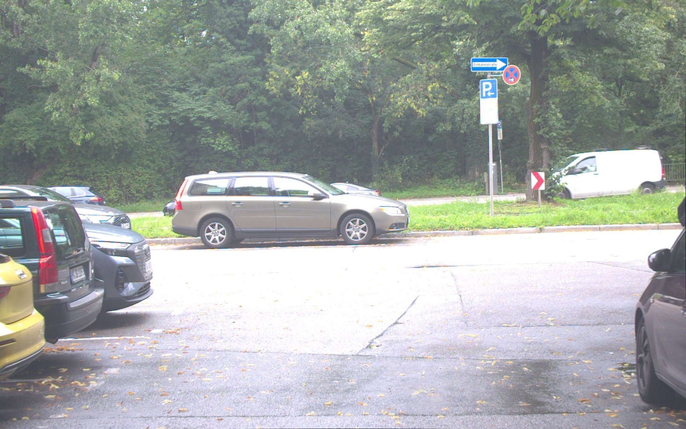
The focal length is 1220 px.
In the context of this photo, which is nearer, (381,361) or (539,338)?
(381,361)

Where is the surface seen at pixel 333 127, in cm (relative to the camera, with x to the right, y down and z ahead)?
(-39, -431, 6386)

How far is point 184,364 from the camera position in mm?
10436

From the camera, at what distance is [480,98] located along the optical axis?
62757 mm

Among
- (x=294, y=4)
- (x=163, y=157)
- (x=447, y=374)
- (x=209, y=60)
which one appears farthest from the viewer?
(x=209, y=60)

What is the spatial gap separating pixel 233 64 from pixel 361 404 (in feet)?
177

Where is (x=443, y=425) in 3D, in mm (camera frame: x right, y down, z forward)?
(671, 1394, 7983)

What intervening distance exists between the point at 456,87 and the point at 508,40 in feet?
85.2

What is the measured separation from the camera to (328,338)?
11895 mm

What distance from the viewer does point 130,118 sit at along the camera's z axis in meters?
58.9

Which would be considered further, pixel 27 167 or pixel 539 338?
pixel 27 167

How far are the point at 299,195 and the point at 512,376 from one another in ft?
53.4

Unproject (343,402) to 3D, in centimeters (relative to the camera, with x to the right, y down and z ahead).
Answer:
(2, 138, 887)

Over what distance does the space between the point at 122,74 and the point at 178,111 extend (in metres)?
6.93

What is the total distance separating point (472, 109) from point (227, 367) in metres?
50.0

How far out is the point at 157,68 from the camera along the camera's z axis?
62938 mm

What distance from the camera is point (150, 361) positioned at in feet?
35.9

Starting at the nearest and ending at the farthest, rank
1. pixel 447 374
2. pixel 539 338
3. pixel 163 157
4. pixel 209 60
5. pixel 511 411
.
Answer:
pixel 511 411 < pixel 447 374 < pixel 539 338 < pixel 163 157 < pixel 209 60

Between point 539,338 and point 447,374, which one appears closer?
point 447,374

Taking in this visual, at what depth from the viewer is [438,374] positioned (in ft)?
32.7

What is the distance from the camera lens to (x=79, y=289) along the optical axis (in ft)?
33.3

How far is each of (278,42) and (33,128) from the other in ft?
51.0

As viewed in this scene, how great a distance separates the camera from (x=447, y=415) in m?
8.40
